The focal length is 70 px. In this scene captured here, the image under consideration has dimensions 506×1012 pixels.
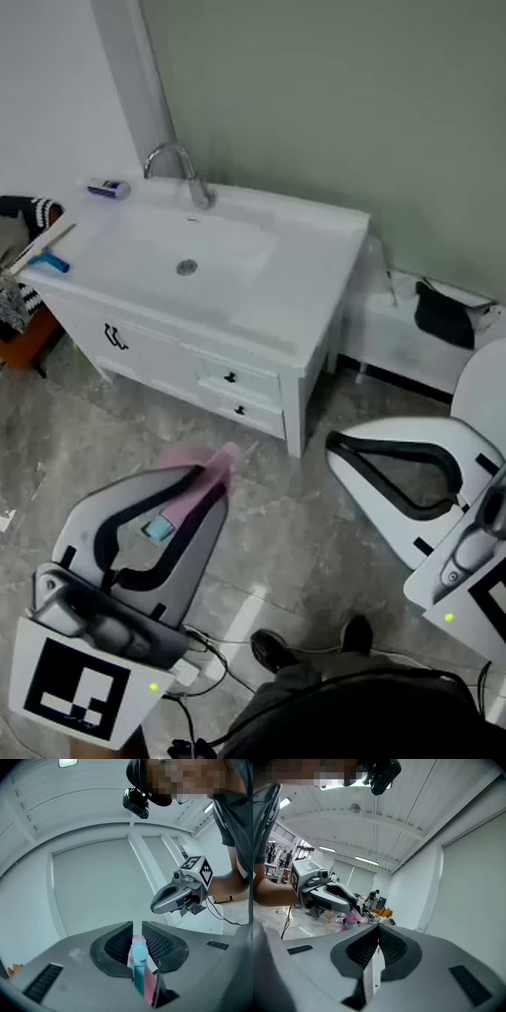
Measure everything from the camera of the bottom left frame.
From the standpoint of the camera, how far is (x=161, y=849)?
1592mm

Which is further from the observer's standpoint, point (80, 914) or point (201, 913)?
point (201, 913)

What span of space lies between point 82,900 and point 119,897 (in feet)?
1.853

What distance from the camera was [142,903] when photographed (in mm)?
1177

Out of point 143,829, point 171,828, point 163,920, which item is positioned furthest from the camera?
point 171,828

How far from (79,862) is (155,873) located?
51.21 inches

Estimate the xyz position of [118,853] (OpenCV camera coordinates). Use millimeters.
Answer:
(-158, -590, 1328)

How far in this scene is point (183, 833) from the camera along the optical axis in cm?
191.1

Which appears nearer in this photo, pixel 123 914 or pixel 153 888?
pixel 123 914

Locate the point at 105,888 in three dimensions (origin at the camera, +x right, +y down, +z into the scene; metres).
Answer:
(-0.322, 0.049, 1.134)

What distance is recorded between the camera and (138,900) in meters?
1.177

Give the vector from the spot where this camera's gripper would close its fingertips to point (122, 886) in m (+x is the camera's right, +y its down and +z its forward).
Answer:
(-0.081, -0.034, 1.081)

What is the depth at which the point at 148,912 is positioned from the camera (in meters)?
1.147

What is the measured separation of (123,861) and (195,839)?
3.343 m

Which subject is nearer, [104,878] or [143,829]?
[104,878]

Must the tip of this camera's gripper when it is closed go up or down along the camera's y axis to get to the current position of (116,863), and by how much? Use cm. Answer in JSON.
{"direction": "up", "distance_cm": 43.5}

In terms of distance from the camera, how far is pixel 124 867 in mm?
1283

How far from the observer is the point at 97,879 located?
114.8 cm

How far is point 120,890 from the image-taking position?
116.7 centimetres

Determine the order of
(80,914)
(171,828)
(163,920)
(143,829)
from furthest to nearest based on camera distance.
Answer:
(171,828) → (143,829) → (163,920) → (80,914)

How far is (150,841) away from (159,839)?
34.6 centimetres

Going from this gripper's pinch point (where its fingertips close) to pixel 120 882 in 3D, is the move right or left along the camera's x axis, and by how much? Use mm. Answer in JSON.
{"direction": "left", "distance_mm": 113}

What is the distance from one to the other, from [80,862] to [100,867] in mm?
361

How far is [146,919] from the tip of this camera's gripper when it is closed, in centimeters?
115.5

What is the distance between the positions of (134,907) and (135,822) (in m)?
1.793

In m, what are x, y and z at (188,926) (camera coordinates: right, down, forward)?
(1.213, 0.838, 1.073)

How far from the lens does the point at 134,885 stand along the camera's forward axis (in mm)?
1227
